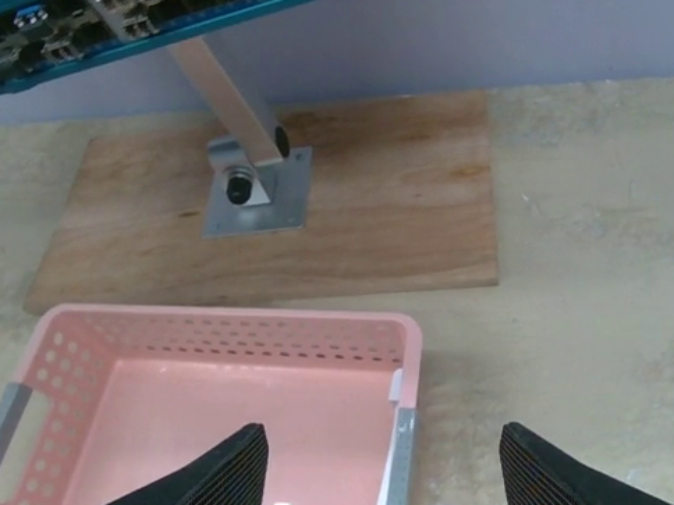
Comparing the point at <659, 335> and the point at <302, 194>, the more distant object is the point at <302, 194>.
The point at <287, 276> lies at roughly 53.0 centimeters from the camera.
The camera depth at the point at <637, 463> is 38.0 centimeters.
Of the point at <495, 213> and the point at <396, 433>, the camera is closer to the point at <396, 433>.
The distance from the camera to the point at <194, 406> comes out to 49.4 centimeters.
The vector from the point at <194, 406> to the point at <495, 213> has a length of 29.6 centimeters.
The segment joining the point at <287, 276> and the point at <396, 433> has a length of 21.1 centimeters.
